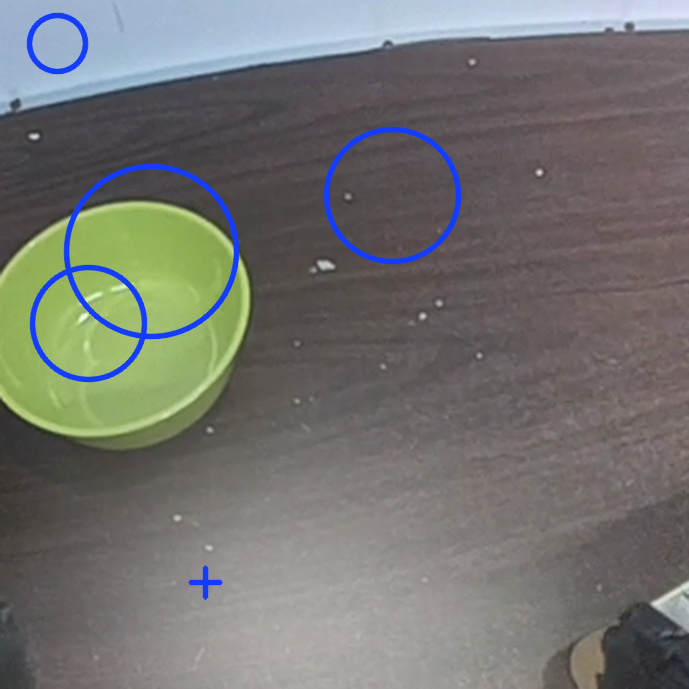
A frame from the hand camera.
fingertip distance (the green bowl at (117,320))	245mm.
